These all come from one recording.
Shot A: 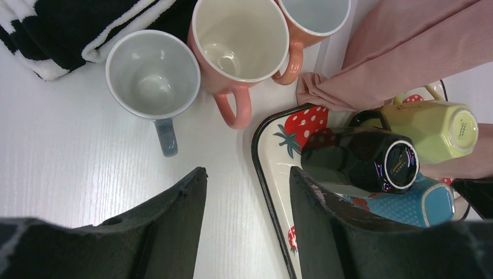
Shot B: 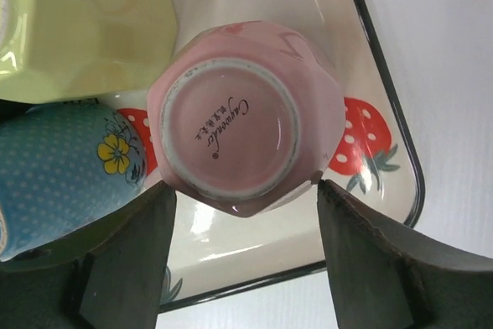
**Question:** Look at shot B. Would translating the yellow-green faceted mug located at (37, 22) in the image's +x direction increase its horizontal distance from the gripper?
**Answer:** no

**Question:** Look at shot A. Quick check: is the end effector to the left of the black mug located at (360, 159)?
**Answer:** yes

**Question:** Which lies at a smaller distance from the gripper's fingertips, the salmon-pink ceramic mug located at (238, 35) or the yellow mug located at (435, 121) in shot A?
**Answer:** the salmon-pink ceramic mug

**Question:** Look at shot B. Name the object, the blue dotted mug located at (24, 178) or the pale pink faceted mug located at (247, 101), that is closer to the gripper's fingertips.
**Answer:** the pale pink faceted mug

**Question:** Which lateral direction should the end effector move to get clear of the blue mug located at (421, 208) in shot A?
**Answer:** left

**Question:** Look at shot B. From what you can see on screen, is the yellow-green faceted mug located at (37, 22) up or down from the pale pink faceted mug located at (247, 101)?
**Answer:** up

